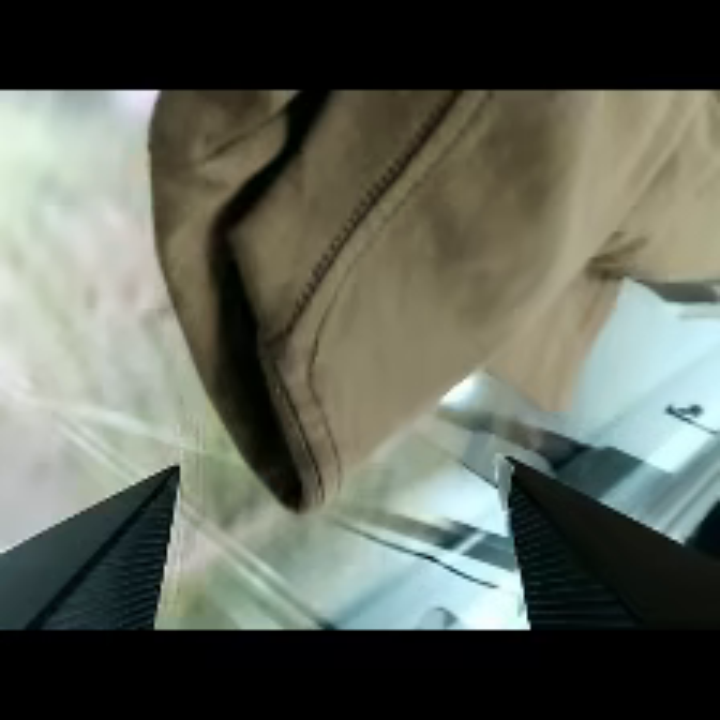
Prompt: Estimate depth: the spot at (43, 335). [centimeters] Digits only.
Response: 21.4

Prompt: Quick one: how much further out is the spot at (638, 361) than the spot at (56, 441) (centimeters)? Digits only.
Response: 26.8

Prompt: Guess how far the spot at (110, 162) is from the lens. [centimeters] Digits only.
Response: 21.0

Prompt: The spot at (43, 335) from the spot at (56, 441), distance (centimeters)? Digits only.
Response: 3.4

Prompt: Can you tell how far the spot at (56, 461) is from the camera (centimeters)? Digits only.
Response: 23.0

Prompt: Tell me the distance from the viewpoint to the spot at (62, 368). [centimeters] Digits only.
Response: 22.1

